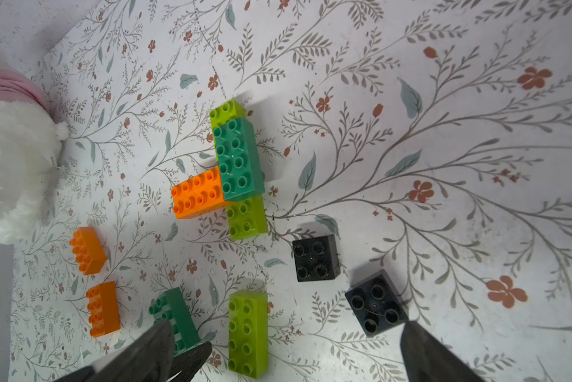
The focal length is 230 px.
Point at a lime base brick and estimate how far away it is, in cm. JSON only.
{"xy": [247, 303], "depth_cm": 21.4}
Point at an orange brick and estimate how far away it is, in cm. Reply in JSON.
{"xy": [197, 194], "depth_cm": 22.4}
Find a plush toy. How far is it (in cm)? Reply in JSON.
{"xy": [23, 126], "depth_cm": 37.4}
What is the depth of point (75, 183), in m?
0.414
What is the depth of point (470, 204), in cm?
16.2
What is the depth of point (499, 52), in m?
0.158
